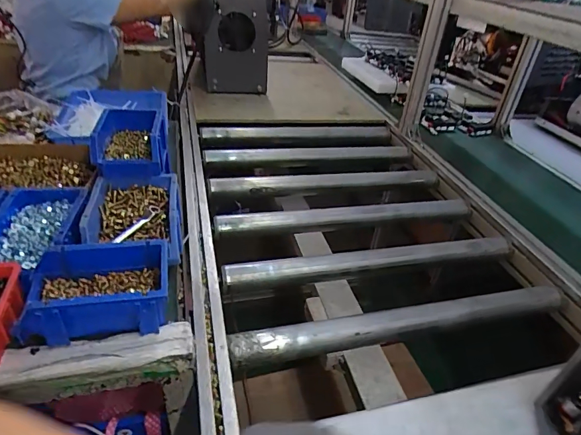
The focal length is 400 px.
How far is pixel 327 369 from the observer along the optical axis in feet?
2.666

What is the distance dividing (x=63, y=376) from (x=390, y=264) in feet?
1.732

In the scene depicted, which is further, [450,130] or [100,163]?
[450,130]

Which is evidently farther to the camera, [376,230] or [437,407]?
[376,230]

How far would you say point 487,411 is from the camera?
46.8 cm

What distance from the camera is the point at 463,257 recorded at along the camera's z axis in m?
0.772

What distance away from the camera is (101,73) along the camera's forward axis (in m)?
1.331

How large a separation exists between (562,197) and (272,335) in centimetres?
94.9

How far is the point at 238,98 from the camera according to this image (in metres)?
1.355

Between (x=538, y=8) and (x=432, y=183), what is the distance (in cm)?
43.1

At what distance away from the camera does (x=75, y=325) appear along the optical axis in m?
0.488

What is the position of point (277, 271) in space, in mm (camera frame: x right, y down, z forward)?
(-21, 93, 686)

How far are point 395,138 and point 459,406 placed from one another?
89.7 centimetres

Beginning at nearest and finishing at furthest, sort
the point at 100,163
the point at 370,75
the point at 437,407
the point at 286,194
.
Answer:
the point at 437,407 < the point at 100,163 < the point at 286,194 < the point at 370,75

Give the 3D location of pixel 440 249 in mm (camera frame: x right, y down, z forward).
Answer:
(297, 64, 764)

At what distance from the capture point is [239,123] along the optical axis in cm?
116.4

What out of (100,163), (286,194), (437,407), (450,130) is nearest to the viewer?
(437,407)

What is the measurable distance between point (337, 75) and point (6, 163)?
133.9 cm

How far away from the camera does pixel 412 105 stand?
113.6 cm

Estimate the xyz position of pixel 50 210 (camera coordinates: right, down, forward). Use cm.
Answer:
(-35.1, -0.9, 61.4)

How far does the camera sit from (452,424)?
1.481 feet

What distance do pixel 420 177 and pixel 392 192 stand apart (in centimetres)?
8.2
